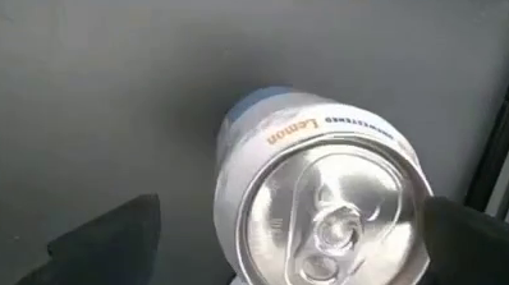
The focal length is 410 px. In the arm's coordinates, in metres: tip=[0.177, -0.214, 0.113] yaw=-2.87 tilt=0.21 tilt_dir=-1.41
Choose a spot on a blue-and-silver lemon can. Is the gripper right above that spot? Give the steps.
Blue-and-silver lemon can: at (322, 217)
Spot straight below the gripper: (292, 202)
Gap right in the image: about 0.008 m
Gap up in the image: about -0.004 m
Image right, in the arm's axes = (cos(yaw), sin(yaw)) = (cos(-2.87), sin(-2.87)) = (-0.963, -0.268)
Image up, in the arm's axes = (-sin(yaw), cos(yaw)) = (0.268, -0.963)
Move = gap right * image right + gap up * image up = 0.008 * (-0.963, -0.268) + (-0.004) * (0.268, -0.963) = (-0.009, 0.002) m
New position = tip + move = (0.177, -0.214) + (-0.009, 0.002) = (0.168, -0.212) m
Distance to move = sqrt((-0.009)^2 + 0.002^2) = 0.009 m
Lined up (within 0.02 m)? 0.009 < 0.02, so yes
